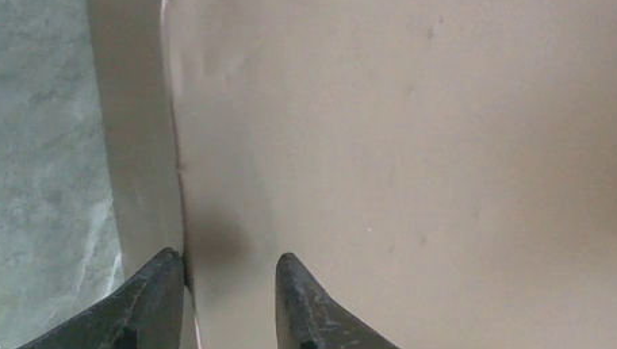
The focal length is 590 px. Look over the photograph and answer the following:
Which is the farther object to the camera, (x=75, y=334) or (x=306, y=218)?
(x=306, y=218)

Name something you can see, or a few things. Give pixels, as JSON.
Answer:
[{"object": "brown box", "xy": [134, 134]}]

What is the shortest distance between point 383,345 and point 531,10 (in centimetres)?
13.9

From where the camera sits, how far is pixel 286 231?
0.16 m

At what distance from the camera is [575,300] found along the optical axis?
24.7 centimetres

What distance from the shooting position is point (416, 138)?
0.575 ft

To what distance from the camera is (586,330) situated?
0.849 feet

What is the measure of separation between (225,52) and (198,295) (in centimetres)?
6.1

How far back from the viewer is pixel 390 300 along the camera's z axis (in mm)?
187

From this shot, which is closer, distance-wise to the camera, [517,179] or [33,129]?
[33,129]

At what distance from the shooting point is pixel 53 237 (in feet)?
0.63

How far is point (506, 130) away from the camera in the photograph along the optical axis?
0.646 feet

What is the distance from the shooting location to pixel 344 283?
0.17 meters

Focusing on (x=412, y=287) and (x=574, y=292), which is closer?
(x=412, y=287)

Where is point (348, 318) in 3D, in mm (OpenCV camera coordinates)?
(7, 24, 99)

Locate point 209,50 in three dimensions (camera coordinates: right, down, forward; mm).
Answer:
(-23, -29, 135)

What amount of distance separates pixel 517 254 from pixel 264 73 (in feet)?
0.41
